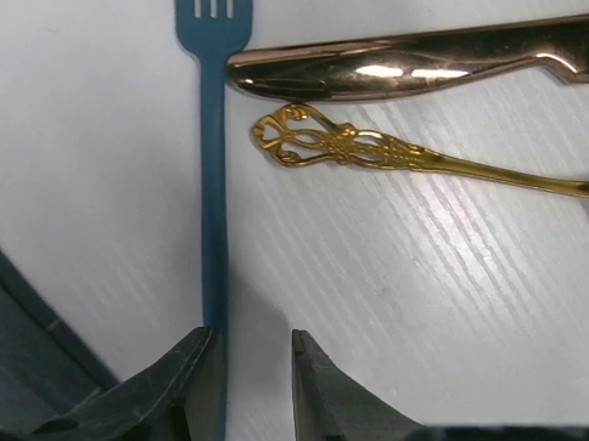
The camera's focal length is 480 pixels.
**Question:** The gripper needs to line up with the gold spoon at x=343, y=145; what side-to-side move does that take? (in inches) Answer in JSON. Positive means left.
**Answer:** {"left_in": -1.1}

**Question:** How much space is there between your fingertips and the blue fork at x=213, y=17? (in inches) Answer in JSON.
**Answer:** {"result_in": 3.8}

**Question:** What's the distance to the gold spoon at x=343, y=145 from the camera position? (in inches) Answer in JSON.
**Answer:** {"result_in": 5.7}

